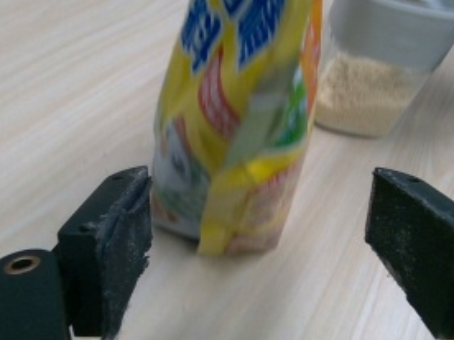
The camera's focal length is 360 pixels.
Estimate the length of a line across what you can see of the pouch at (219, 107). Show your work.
Physical size ≈ 6.2 cm
Opposite edges: (159, 100), (311, 119)
Size in the image = √((311 − 159)² + (119 − 100)²) = 153 px
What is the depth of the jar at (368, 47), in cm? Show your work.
Physical size ≈ 6.9 cm
Opposite edges: (329, 42), (443, 59)
Size in the image = √((443 − 329)² + (59 − 42)²) = 115 px
Distance from the camera = focal length × physical size / size in the image = 360 × 6.9 / 115 = 21.6 cm
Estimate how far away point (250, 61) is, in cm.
11.4
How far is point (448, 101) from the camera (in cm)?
31.9
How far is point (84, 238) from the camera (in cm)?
6.8
